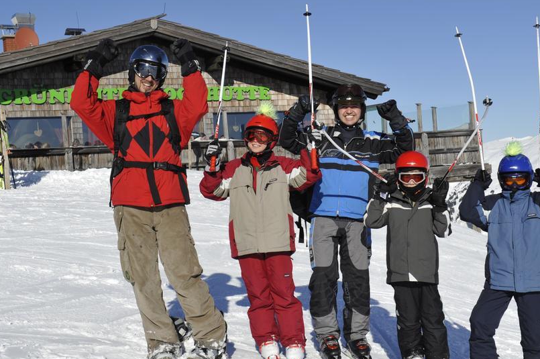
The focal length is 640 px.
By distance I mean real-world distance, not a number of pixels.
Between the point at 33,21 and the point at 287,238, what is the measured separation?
68.6 feet

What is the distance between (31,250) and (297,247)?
4.01m

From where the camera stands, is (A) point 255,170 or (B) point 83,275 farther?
(B) point 83,275

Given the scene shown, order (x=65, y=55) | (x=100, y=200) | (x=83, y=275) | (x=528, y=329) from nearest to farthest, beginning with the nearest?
(x=528, y=329) → (x=83, y=275) → (x=100, y=200) → (x=65, y=55)

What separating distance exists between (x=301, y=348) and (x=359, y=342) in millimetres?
634

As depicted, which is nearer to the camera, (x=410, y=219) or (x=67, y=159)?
(x=410, y=219)

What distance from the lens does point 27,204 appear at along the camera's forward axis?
12747 millimetres

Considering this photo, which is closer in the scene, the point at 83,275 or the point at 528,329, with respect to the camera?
the point at 528,329

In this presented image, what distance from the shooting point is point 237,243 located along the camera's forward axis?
471 centimetres

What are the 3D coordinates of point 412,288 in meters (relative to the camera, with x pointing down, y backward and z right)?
(0.80, -4.67, 1.04)

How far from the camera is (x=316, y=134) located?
4688 millimetres

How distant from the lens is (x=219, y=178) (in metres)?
4.70

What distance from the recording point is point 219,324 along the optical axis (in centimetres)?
468

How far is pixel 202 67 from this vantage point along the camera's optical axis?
19359 millimetres

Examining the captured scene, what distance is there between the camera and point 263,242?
460 centimetres

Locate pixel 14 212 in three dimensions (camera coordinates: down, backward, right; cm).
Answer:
(59, -1176, -459)

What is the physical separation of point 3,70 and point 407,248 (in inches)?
595

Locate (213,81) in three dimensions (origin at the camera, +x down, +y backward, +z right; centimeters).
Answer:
(-294, -1931, -169)

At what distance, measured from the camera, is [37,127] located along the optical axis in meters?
17.8

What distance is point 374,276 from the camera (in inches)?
351

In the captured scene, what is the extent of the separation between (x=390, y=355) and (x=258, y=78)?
1512cm

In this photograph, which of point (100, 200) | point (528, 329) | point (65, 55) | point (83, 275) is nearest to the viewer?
point (528, 329)

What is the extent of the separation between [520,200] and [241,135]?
15.4m
